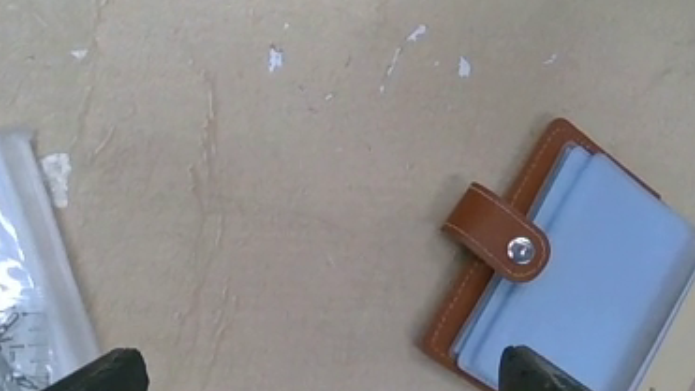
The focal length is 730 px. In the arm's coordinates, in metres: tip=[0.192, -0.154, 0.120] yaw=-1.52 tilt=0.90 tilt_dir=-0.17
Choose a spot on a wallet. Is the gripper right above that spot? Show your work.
Wallet: pixel (585, 272)
Spot straight below the gripper: (245, 324)
Offset right in the image: about 0.125 m
Offset up in the image: about 0.019 m
Image right, in the arm's axes = (cos(yaw), sin(yaw)) = (cos(-1.52), sin(-1.52)) = (0.051, -0.999)
Image up, in the arm's axes = (-sin(yaw), cos(yaw)) = (0.999, 0.051)
Move = offset right * image right + offset up * image up = 0.125 * (0.051, -0.999) + 0.019 * (0.999, 0.051) = (0.025, -0.124) m
Target = tip + move = (0.192, -0.154) + (0.025, -0.124) = (0.217, -0.278) m
Distance to move = sqrt(0.025^2 + (-0.124)^2) = 0.126 m
Lined up (within 0.02 m)? 0.126 >= 0.02, so no
